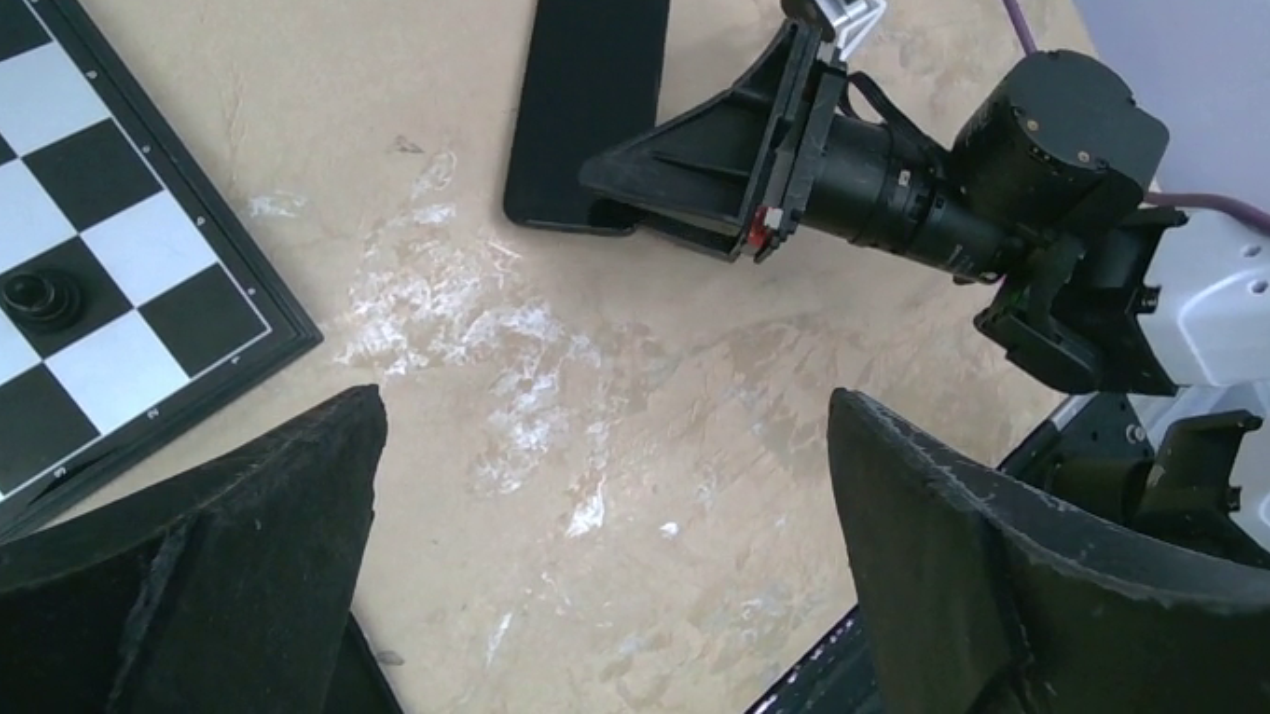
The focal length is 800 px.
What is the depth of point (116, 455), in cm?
30.6
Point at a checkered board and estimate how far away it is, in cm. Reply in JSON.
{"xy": [17, 163], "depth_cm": 30.5}
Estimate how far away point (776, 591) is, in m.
0.446
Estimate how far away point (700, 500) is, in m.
0.434
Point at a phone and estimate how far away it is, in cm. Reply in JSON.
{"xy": [599, 28], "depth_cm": 43.8}
